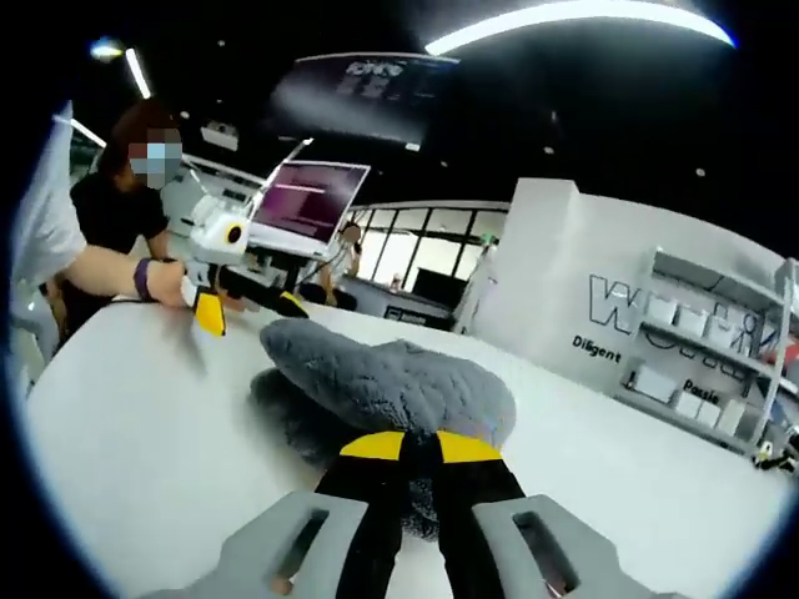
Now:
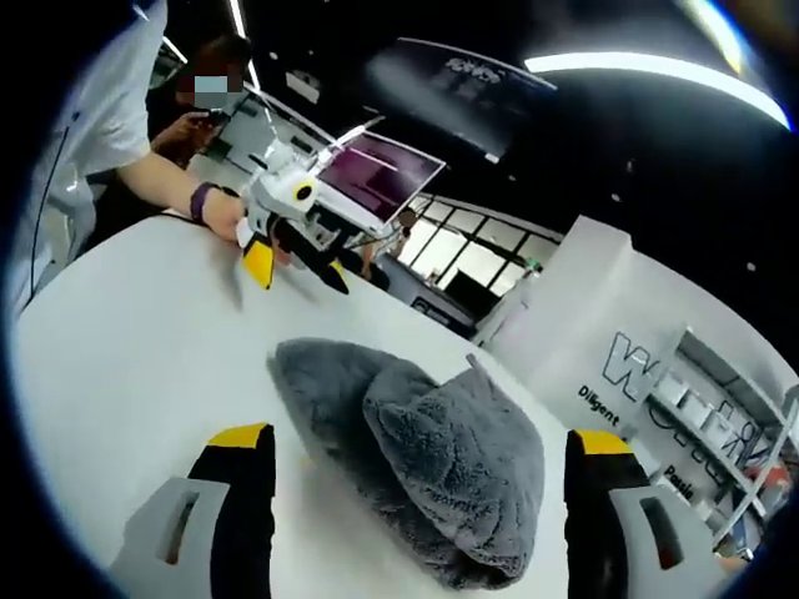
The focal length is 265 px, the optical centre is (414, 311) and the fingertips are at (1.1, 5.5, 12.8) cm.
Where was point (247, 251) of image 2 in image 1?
[196, 307]
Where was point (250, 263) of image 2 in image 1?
[201, 318]
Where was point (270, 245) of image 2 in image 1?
[215, 294]
